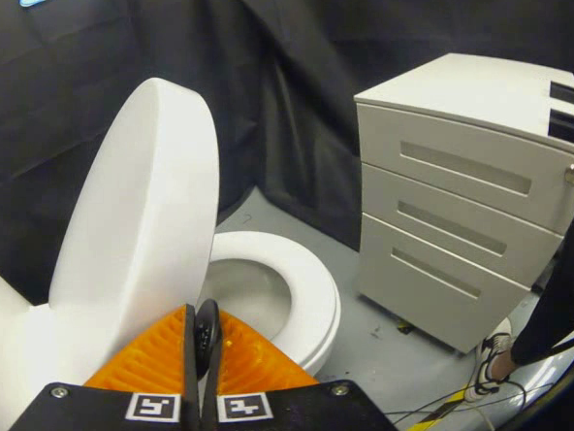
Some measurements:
Compute the norm of the vector from the spot at (334, 95) to the white three-drawer cabinet @ (467, 204). Roughly is fine. Use a full sentence.
Answer: The estimated distance from the white three-drawer cabinet @ (467, 204) to the spot at (334, 95) is 76 cm.
How far apart are the spot at (273, 407) and the bowl @ (254, 290) in real space, point to point? Roughly is fine. Use a full sentence.
Answer: The straight-line distance between the spot at (273, 407) and the bowl @ (254, 290) is 43 cm.
camera to the bowl @ (254, 290) distance pls
Roughly is fine. Use a full sentence.
Answer: In camera coordinates, the bowl @ (254, 290) has a depth of 49 cm.
Depth estimate for the white three-drawer cabinet @ (467, 204), please. Roughly is fine. Use a full sentence.
Answer: The white three-drawer cabinet @ (467, 204) lies at roughly 42 cm from the camera.
Is the spot at (273, 407) farther from the camera than the spot at (282, 141), or is it the other way around? Use a full sentence.
Answer: Of the spot at (273, 407) and the spot at (282, 141), the one farther from the camera is the spot at (282, 141).
For this image, is the camera closer to the spot at (77, 97) or not, when compared with the spot at (330, 285)? True or false?
Answer: False.
